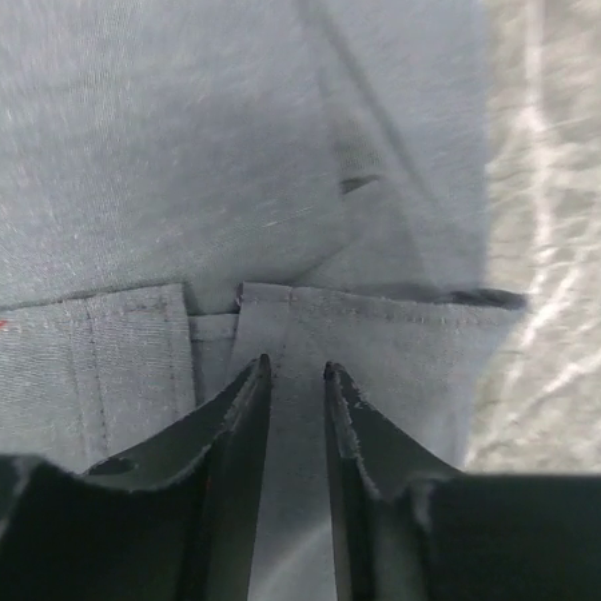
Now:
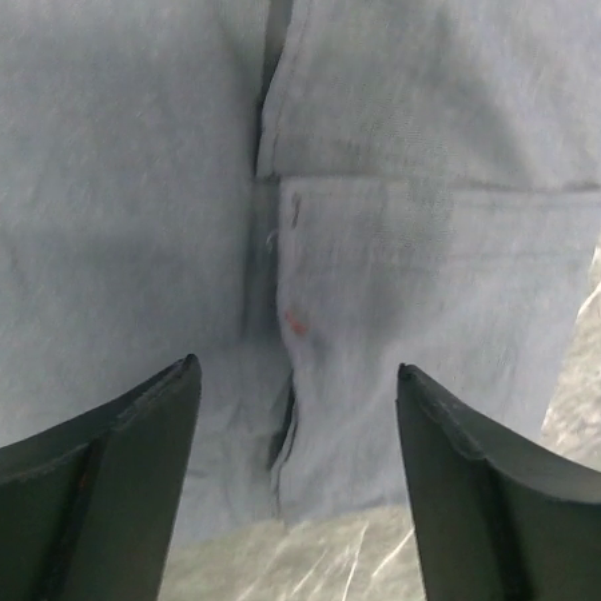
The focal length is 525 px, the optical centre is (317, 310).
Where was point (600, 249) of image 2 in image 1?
out of view
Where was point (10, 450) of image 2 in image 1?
on the gripper
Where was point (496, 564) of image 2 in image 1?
on the gripper
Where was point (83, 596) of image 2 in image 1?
on the gripper
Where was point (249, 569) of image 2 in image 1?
out of view
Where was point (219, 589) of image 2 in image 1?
out of view
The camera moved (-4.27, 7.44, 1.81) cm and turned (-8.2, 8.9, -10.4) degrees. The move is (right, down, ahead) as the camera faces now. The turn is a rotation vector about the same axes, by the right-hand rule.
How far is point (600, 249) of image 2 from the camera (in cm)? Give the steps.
Match in image 1: out of view, so can't triangulate
Depth ≈ 26.7 cm
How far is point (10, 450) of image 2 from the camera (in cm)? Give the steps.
Match in image 1: it moves with the camera, so can't triangulate
Depth ≈ 8.2 cm
